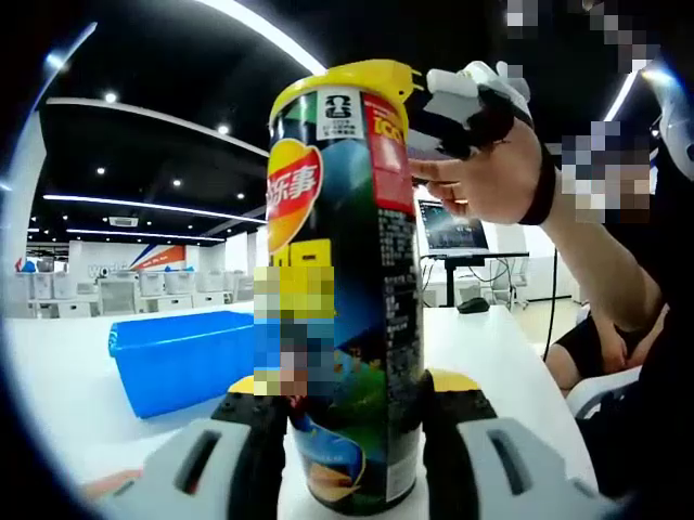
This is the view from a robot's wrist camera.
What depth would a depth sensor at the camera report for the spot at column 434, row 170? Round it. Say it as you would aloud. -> Twenty centimetres
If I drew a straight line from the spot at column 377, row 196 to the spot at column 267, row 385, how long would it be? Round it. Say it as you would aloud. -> Eight centimetres
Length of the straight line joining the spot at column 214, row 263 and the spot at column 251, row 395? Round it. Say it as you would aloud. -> Six hundred seventy-two centimetres
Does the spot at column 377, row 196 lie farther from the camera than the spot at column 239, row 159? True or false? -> False
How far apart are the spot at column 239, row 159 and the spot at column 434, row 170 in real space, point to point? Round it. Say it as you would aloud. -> Three hundred ninety-five centimetres
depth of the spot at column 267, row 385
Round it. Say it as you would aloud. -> Eight centimetres
